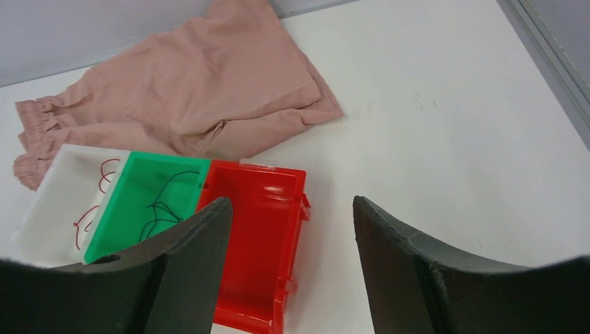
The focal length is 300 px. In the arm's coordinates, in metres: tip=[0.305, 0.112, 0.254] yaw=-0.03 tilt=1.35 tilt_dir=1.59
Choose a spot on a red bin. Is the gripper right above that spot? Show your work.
Red bin: at (263, 189)
Spot straight below the gripper: (333, 268)
Error right in the image ≈ -0.082 m
Error up in the image ≈ 0.096 m
Image right, in the arm's axes = (cos(yaw), sin(yaw)) = (cos(-0.03), sin(-0.03)) = (1.000, -0.030)
Image up, in the arm's axes = (-sin(yaw), cos(yaw)) = (0.030, 1.000)
Move = error right × image right + error up × image up = -0.082 × (1.000, -0.030) + 0.096 × (0.030, 1.000) = (-0.079, 0.098) m
Target = tip + move = (0.305, 0.112) + (-0.079, 0.098) = (0.226, 0.210) m
Length of the move = √((-0.079)² + 0.098²) = 0.126 m
Lined up (within 0.02 m)? 0.126 ≥ 0.02, so no
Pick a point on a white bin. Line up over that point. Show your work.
White bin: at (56, 231)
Spot straight below the gripper: (333, 268)
Error right in the image ≈ -0.384 m
Error up in the image ≈ 0.055 m
Image right, in the arm's axes = (cos(yaw), sin(yaw)) = (cos(-0.03), sin(-0.03)) = (1.000, -0.030)
Image up, in the arm's axes = (-sin(yaw), cos(yaw)) = (0.030, 1.000)
Move = error right × image right + error up × image up = -0.384 × (1.000, -0.030) + 0.055 × (0.030, 1.000) = (-0.382, 0.067) m
Target = tip + move = (0.305, 0.112) + (-0.382, 0.067) = (-0.077, 0.179) m
Length of the move = √((-0.382)² + 0.067²) = 0.388 m
Lined up before the move (within 0.02 m)? 0.388 ≥ 0.02, so no
